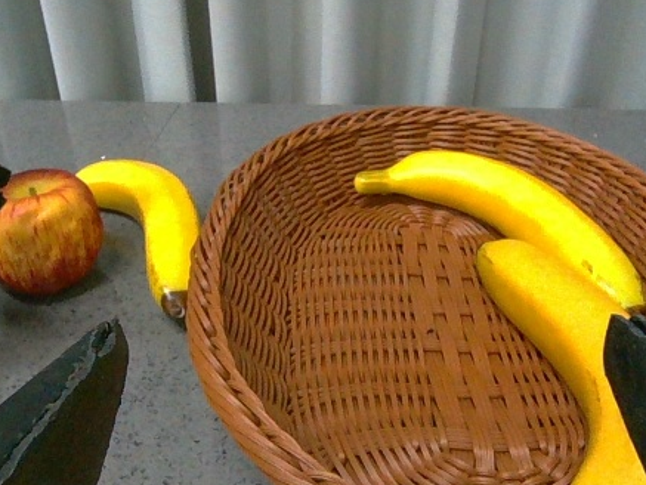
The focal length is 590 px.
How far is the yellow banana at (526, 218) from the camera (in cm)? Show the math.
Real size ≈ 15.8 cm
Opposite edges: (397, 162), (632, 264)
Size in the image = √((632 - 397)² + (264 - 162)²) = 256 px
Depth = focal length × real size / size in the image = 590 × 15.8 / 256 = 36.4 cm
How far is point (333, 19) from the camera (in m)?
0.602
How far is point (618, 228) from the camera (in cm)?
34.3
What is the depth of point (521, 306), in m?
0.294
